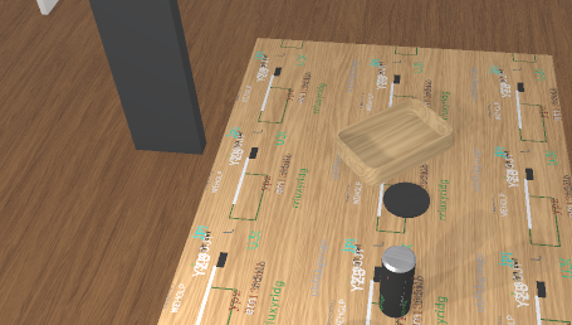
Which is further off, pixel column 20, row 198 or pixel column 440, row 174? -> Pixel column 20, row 198
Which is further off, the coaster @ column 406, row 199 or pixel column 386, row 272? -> The coaster @ column 406, row 199
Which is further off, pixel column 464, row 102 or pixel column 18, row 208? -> Pixel column 18, row 208
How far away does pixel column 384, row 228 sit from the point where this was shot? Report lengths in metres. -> About 1.23m
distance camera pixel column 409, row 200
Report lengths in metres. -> About 1.27m
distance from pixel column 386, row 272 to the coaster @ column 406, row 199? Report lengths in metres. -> About 0.29m
